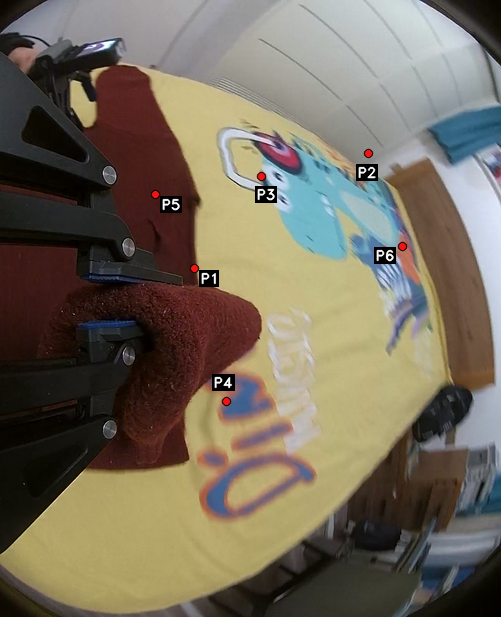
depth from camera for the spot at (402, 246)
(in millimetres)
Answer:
1030 mm.
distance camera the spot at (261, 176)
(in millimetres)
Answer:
535 mm.
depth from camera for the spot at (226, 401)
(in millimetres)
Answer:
331 mm.
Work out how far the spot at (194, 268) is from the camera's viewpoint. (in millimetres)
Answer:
354 mm.
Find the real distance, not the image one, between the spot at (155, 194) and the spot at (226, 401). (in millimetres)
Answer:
343 mm.
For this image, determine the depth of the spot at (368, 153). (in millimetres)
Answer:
1404 mm.
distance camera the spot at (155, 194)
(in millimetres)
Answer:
345 mm.
